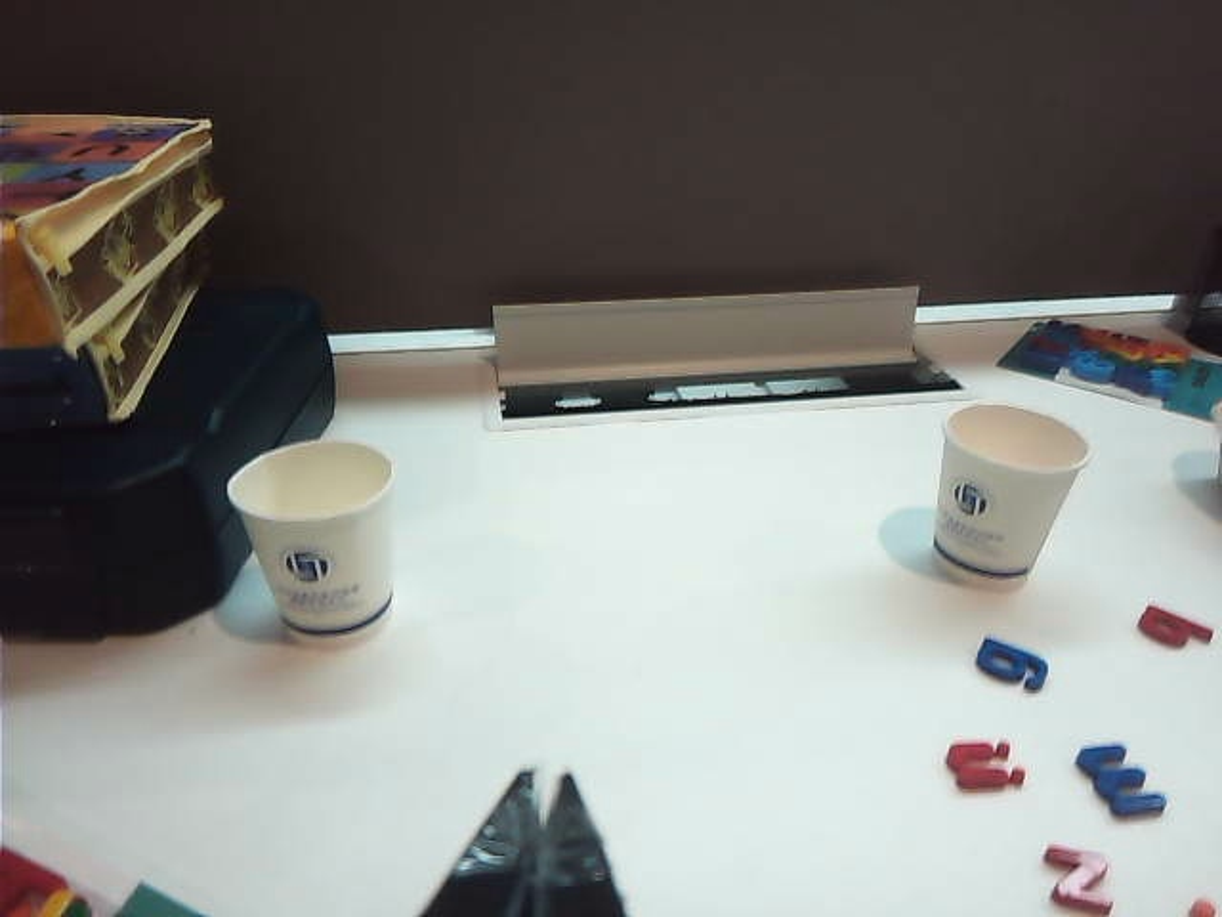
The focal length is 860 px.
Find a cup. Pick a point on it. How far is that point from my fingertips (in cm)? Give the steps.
Where the fingertips would meet: at (542, 808), depth ≈ 9.5 cm
Cup: at (1020, 491), depth ≈ 43.7 cm
Ahead = object depth − fingertip depth = 43.7 − 9.5 = 34.2 cm
Right of the fingertips ≈ 20.7 cm
Down from the fingertips ≈ -2.2 cm
Total distance = √(ahead² + right² + down²) = √(34.2² + 20.7² + (-2.2)²) = 40.0 cm
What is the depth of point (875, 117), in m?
0.706
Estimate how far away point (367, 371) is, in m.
0.719
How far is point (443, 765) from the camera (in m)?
0.372
